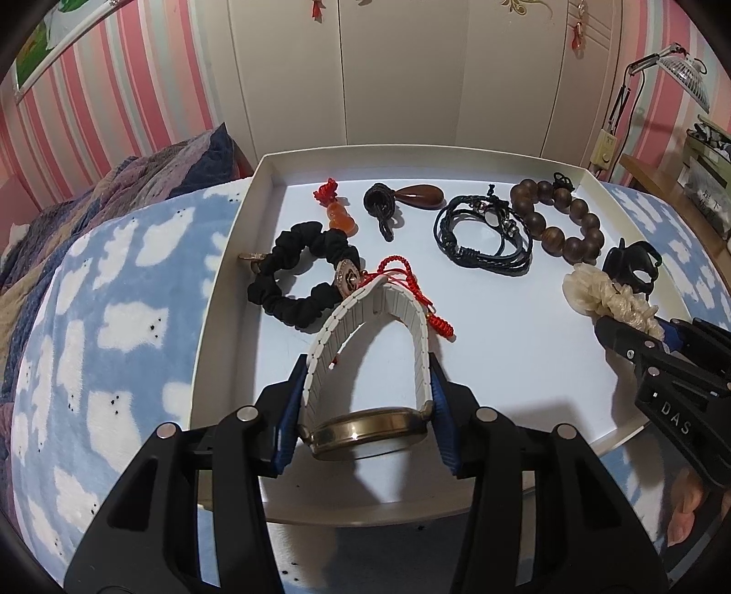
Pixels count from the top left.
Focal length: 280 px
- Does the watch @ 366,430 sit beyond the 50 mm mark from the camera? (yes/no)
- yes
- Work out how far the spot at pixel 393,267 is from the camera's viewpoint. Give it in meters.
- 0.172 m
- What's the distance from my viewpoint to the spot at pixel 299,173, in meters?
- 0.219 m
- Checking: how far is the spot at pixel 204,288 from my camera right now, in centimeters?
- 16.3 cm
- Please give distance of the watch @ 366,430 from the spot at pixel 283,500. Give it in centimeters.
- 6.3 cm
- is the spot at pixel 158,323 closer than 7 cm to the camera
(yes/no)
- no
